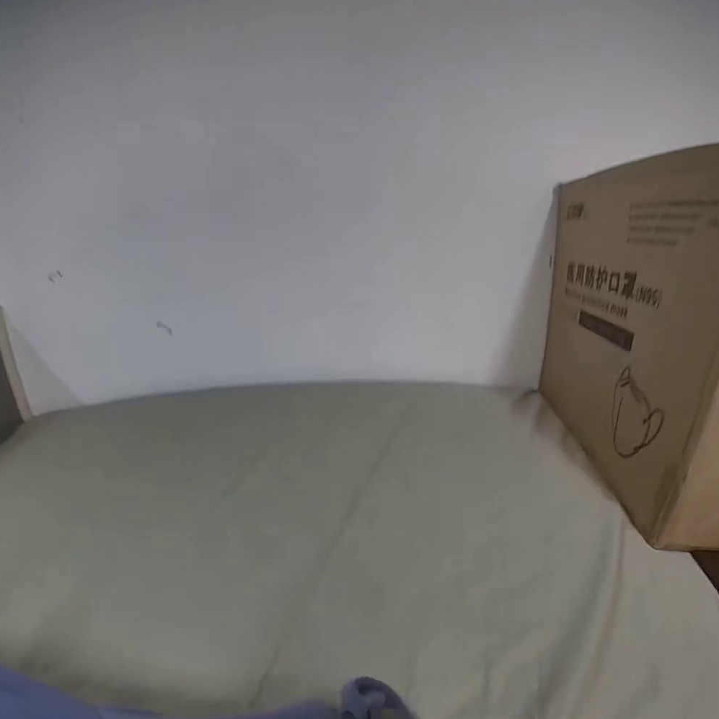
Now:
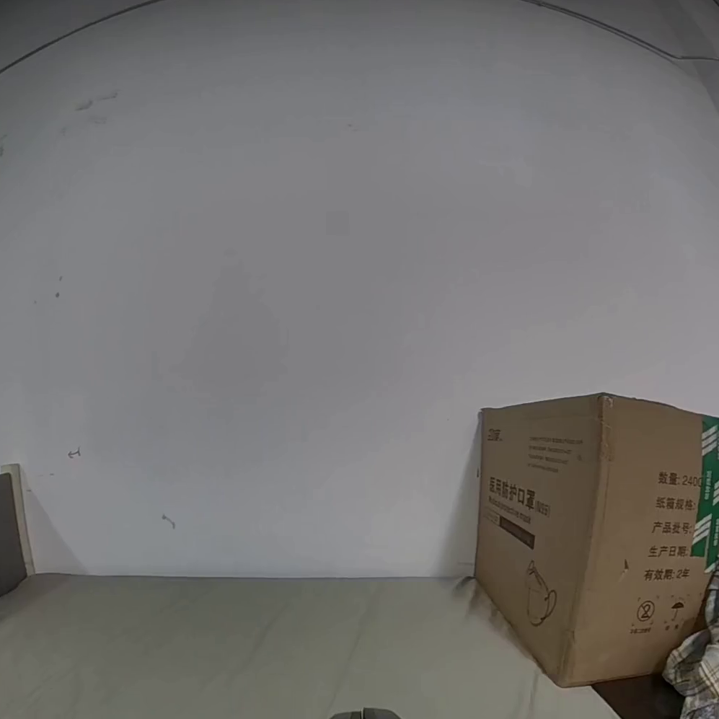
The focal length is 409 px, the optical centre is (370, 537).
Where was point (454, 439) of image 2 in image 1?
[521, 218]
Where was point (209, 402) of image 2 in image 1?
[203, 185]
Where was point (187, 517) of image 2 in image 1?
[187, 321]
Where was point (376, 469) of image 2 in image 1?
[419, 248]
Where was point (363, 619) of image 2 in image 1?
[394, 429]
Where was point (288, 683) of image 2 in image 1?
[279, 511]
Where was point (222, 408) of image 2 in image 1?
[219, 189]
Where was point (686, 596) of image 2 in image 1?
out of view
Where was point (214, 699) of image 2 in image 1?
[179, 536]
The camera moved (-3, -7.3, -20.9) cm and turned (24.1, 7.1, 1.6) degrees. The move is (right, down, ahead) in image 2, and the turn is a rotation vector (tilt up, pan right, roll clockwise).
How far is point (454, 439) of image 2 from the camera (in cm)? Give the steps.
In image 1: (521, 218)
Lens distortion: too large to triangulate
Depth by eye ≈ 112.2 cm
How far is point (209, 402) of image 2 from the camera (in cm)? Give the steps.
In image 1: (203, 185)
Lens distortion: too large to triangulate
Depth by eye ≈ 106.0 cm
